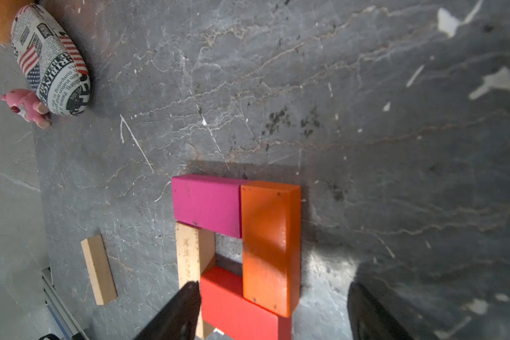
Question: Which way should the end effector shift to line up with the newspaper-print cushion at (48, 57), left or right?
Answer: left

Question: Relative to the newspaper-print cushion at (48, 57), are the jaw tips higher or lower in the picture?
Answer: lower

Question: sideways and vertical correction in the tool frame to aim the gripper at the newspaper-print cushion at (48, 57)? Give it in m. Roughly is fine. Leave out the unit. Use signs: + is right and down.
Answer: -0.23, -0.09

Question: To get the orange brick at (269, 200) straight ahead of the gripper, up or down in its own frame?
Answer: up

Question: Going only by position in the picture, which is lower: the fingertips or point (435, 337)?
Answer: point (435, 337)

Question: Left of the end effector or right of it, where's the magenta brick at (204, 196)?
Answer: left

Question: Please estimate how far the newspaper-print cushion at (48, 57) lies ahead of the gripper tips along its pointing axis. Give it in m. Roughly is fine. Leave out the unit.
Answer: 0.17

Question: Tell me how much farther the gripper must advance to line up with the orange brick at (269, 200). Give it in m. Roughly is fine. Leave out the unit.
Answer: 0.02

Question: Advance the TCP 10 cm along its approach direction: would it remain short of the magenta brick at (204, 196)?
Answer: no

